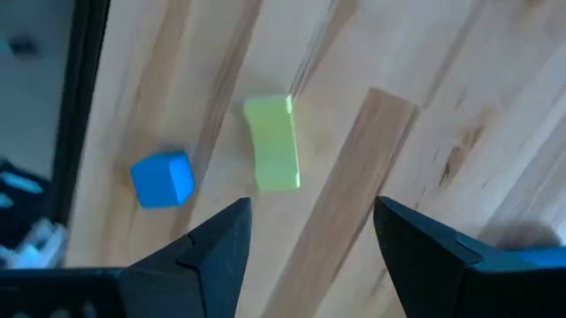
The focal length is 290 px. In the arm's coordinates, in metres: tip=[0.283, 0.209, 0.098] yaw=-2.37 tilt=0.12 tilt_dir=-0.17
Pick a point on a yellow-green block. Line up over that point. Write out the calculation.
Yellow-green block: pixel (271, 144)
Spot straight below the gripper: (312, 146)
Error right in the picture: about -0.028 m
Error up in the picture: about 0.007 m
Picture right, in the arm's axes = (cos(yaw), sin(yaw)) = (cos(-2.37), sin(-2.37)) = (-0.717, -0.697)
Picture up, in the arm's axes = (-sin(yaw), cos(yaw)) = (0.697, -0.717)
Move = error right * picture right + error up * picture up = -0.028 * (-0.717, -0.697) + 0.007 * (0.697, -0.717) = (0.025, 0.014) m
New position = tip + move = (0.283, 0.209) + (0.025, 0.014) = (0.308, 0.223) m
Distance to move = sqrt(0.025^2 + 0.014^2) = 0.029 m
Lined up already (within 0.02 m)? 0.029 >= 0.02, so no
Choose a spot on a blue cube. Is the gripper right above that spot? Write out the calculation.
Blue cube: pixel (163, 179)
Spot straight below the gripper: (312, 146)
Error right in the picture: about -0.100 m
Error up in the picture: about -0.017 m
Picture right, in the arm's axes = (cos(yaw), sin(yaw)) = (cos(-2.37), sin(-2.37)) = (-0.717, -0.697)
Picture up, in the arm's axes = (-sin(yaw), cos(yaw)) = (0.697, -0.717)
Move = error right * picture right + error up * picture up = -0.100 * (-0.717, -0.697) + (-0.017) * (0.697, -0.717) = (0.060, 0.082) m
New position = tip + move = (0.283, 0.209) + (0.060, 0.082) = (0.343, 0.291) m
Distance to move = sqrt(0.060^2 + 0.082^2) = 0.102 m
Lined up (within 0.02 m)? 0.102 >= 0.02, so no
